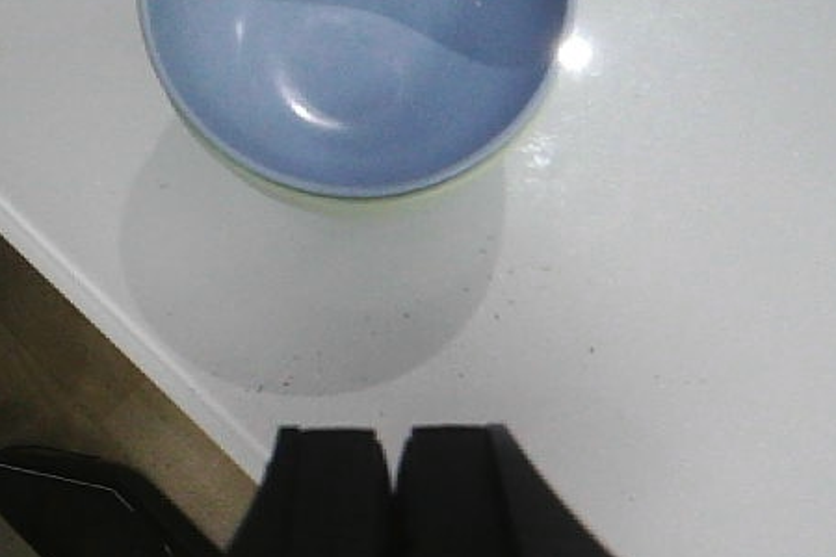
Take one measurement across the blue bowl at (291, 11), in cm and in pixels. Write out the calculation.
True size ≈ 13.2 cm
Edge pixels: (140, 11), (565, 11)
Size in the image = 565 − 140 = 425 px
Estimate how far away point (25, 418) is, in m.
1.040
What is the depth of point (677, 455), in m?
0.309
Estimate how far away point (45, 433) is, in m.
1.035
